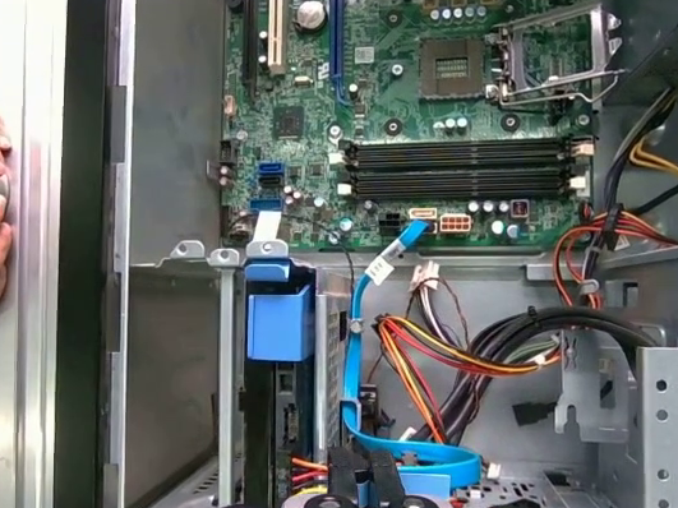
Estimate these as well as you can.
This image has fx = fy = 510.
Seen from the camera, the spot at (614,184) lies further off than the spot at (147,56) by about 4.3 cm.
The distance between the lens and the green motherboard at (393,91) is 34.3 cm.
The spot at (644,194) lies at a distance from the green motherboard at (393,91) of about 17.3 cm.
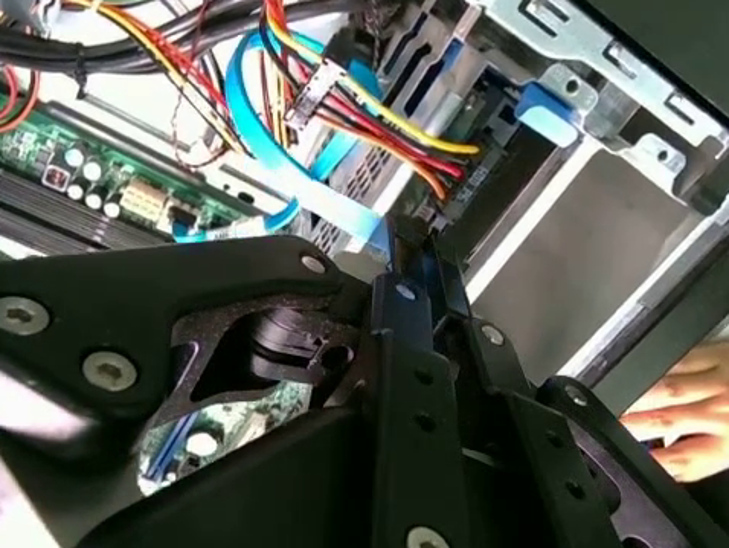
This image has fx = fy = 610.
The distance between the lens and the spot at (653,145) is 16.7 cm.
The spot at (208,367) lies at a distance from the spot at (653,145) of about 13.4 cm.
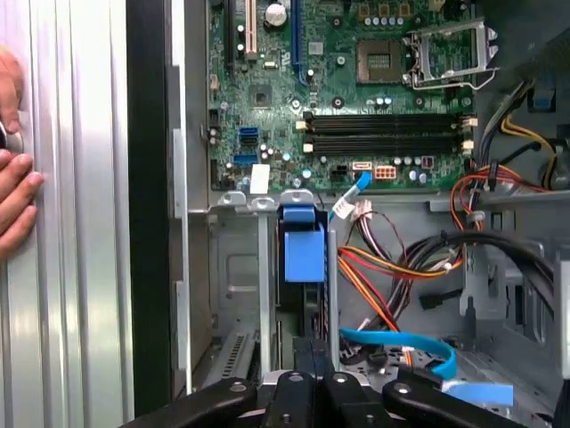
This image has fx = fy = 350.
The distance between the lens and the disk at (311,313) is 19.1 cm.
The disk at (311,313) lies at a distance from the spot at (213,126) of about 20.0 cm.
